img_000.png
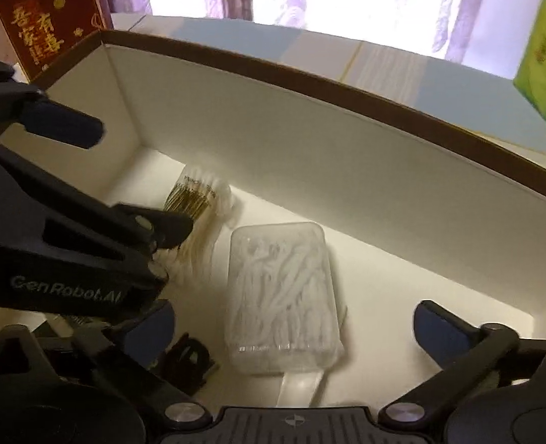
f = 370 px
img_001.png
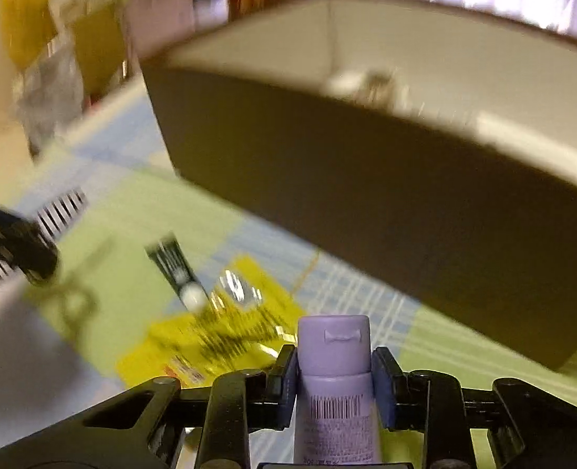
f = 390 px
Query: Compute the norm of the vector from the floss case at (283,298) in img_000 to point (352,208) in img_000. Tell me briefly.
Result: Roughly 6.9 cm.
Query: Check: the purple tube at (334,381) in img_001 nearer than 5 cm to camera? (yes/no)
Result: no
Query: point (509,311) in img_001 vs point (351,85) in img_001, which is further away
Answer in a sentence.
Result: It's point (351,85) in img_001.
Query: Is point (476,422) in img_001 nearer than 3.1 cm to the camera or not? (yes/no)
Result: no
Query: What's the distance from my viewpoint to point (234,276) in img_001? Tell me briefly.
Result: Estimated at 24.2 cm.
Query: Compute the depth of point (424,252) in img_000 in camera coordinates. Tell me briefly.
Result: 21.9 cm from the camera.
